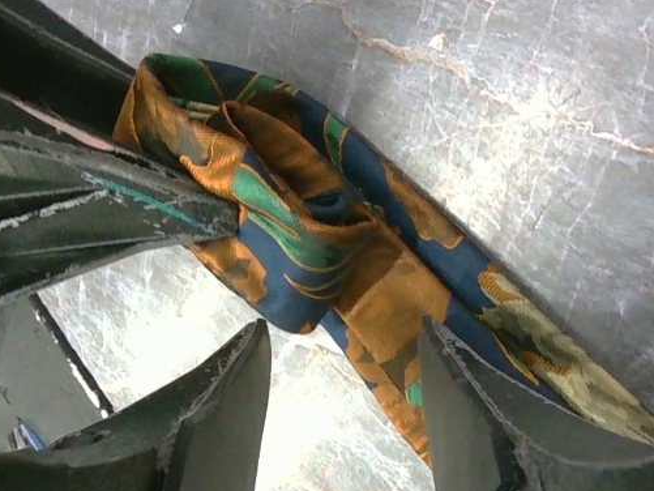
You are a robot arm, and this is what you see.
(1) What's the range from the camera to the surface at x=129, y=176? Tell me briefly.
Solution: Estimated at 143 mm.
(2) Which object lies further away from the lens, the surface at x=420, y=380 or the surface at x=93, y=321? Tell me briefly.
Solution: the surface at x=93, y=321
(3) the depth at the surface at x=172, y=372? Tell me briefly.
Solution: It's roughly 236 mm from the lens.
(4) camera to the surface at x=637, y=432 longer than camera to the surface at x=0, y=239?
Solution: No.
